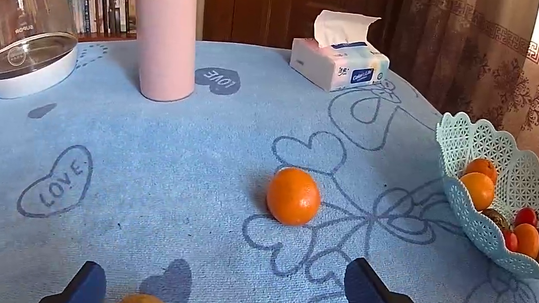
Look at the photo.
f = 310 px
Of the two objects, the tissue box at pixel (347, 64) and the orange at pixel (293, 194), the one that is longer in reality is the tissue box.
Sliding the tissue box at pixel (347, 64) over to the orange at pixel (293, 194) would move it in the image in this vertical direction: down.
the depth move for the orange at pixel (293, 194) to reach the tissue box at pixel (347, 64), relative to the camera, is farther
